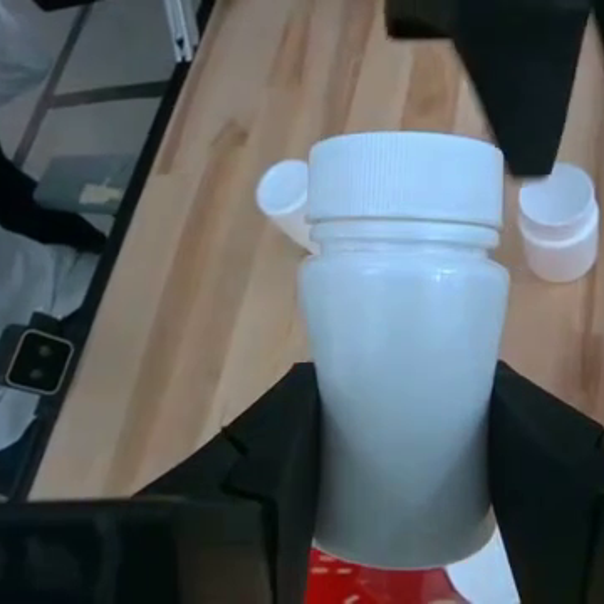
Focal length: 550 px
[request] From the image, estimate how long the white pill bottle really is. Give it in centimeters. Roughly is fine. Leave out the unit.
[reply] 7
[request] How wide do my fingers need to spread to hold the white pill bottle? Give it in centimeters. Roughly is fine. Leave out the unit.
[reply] 3
